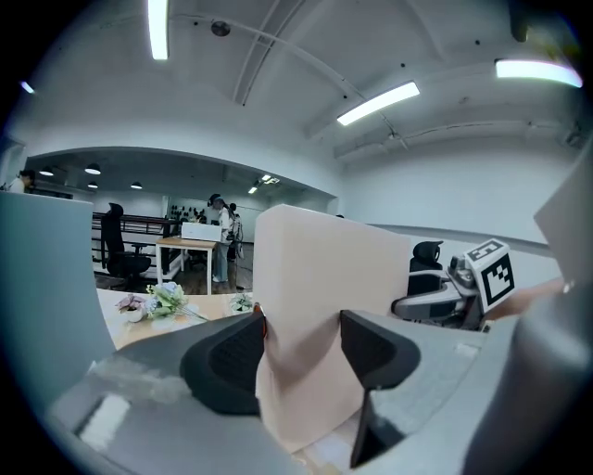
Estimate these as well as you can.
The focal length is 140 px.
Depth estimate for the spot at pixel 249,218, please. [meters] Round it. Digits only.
5.76
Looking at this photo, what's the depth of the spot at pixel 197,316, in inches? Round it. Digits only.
14
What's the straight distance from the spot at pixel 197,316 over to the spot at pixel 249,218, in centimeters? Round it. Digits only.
587
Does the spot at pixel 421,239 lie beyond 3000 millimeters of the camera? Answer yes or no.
no
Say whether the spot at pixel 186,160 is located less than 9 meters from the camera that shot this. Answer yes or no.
yes
